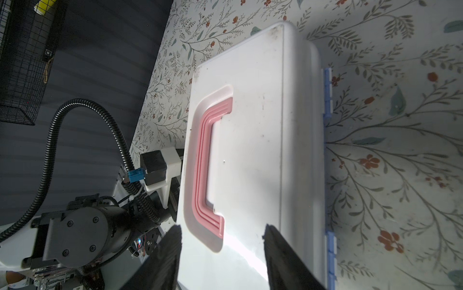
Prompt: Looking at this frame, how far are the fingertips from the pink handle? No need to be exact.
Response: about 5cm

